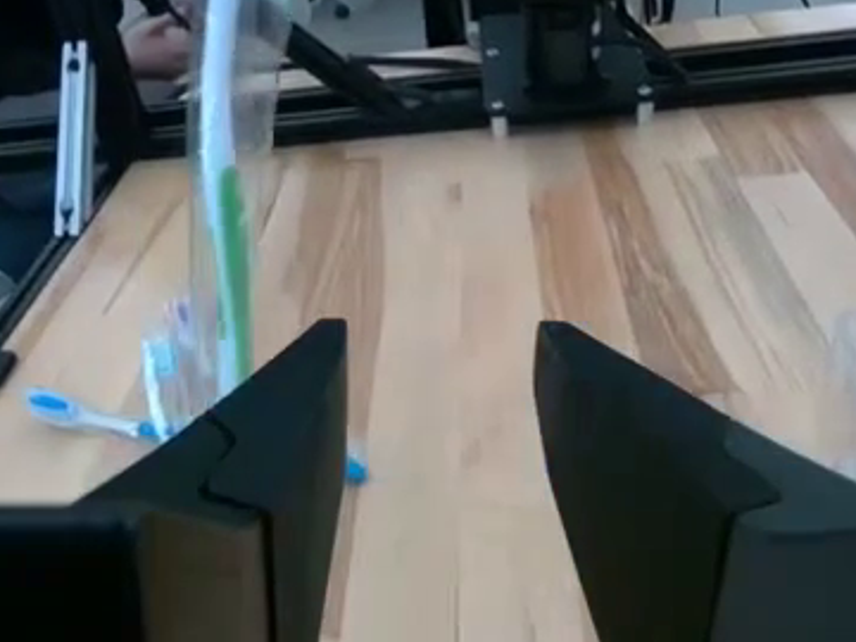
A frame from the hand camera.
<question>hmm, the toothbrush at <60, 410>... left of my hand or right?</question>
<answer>left</answer>
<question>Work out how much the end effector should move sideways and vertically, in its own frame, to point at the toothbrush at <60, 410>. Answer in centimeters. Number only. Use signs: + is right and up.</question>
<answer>(-16.7, -17.2)</answer>
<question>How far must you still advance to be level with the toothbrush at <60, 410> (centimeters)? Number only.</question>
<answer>23.5</answer>
